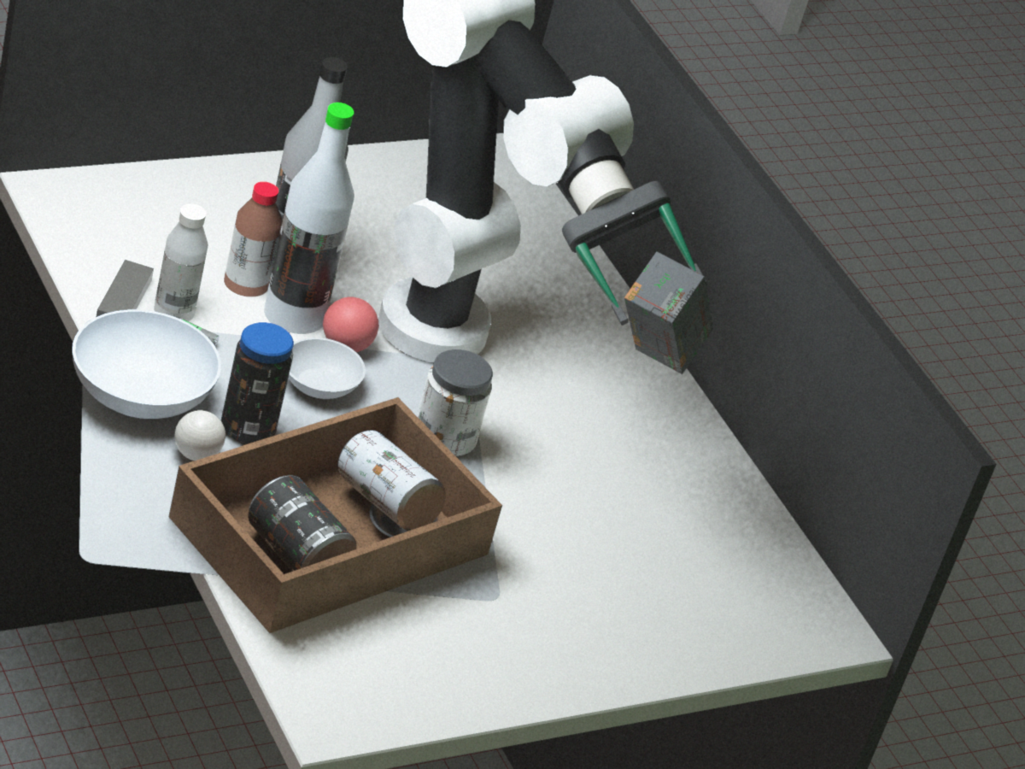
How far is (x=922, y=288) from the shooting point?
17.914 ft

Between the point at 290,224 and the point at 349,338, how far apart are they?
15.4cm

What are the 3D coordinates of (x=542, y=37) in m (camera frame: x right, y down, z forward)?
(0.040, -0.457, 3.969)

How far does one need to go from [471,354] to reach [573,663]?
0.41 meters

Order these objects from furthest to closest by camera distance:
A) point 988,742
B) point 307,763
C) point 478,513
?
1. point 988,742
2. point 478,513
3. point 307,763

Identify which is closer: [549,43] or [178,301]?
[178,301]

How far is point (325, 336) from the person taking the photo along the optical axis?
3.59m

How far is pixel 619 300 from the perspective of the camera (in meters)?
3.81

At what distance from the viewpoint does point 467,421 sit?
11.364 feet

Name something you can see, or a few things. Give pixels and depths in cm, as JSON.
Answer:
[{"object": "bowl", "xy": [325, 368], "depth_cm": 356.7}, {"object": "bottle", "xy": [254, 243], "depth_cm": 360.0}]

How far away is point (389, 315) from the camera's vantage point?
142.84 inches

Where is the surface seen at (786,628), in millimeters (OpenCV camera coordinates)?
(309, 275, 3398)

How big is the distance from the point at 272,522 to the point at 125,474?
0.654 feet

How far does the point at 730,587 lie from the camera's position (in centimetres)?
343.1

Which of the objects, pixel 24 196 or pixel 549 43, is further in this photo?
pixel 549 43

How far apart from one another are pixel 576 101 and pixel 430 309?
33.6 cm

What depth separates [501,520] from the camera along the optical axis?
11.262 feet

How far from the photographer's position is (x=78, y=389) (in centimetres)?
402.9
